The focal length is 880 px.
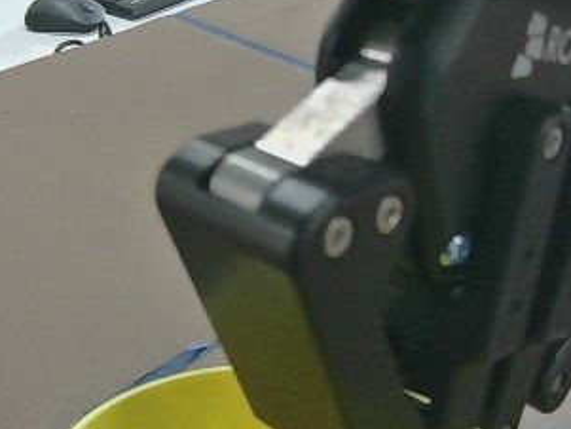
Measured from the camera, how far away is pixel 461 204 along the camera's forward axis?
13.6 cm

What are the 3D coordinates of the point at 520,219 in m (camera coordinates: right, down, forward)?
(0.036, 0.001, 0.138)

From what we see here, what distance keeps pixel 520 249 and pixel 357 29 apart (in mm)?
43

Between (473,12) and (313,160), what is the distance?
31 millimetres

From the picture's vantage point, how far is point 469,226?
13.9cm

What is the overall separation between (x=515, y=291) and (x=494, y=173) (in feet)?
0.066

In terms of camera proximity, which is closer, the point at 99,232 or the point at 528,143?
the point at 528,143

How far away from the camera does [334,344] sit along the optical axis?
12.2cm

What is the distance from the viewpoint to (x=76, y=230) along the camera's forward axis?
20.72 inches

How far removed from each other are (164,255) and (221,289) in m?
0.377

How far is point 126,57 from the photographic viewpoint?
0.756 metres

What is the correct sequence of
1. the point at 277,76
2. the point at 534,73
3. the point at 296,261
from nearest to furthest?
the point at 296,261
the point at 534,73
the point at 277,76

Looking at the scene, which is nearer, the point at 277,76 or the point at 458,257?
the point at 458,257

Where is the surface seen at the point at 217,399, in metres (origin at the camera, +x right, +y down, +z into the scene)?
(-0.013, 0.035, 0.171)

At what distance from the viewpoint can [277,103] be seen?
663mm

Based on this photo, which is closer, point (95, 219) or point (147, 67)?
point (95, 219)

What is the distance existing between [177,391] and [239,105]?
505 mm

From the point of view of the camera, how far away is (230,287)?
12.6 cm

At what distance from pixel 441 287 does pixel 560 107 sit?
3.4 cm

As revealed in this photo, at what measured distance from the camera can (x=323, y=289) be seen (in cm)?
11.5

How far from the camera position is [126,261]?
497mm

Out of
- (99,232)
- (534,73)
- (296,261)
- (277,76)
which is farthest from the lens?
(277,76)

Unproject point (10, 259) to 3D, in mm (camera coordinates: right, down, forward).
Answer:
(-157, 25, 505)
